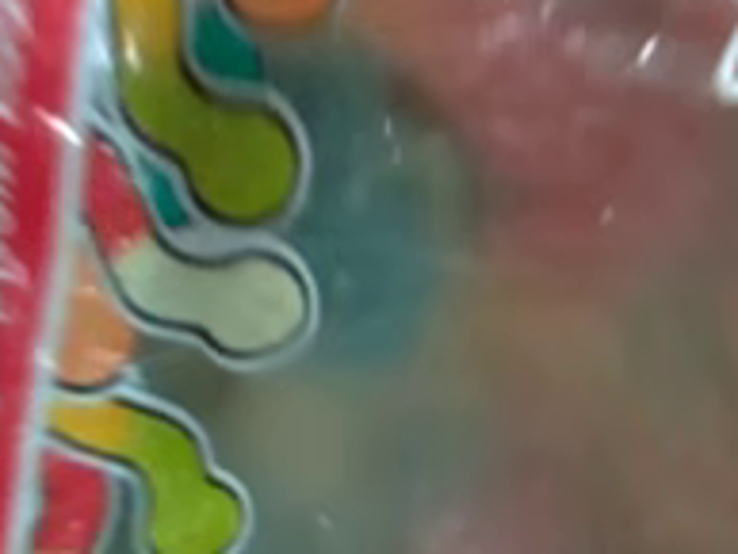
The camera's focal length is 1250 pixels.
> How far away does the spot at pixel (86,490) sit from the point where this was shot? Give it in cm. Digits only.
7.6
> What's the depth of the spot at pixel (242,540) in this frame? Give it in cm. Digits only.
8.2
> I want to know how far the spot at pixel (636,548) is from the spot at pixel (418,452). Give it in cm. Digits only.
2.2
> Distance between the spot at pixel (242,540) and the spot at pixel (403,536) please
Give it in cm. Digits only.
1.3
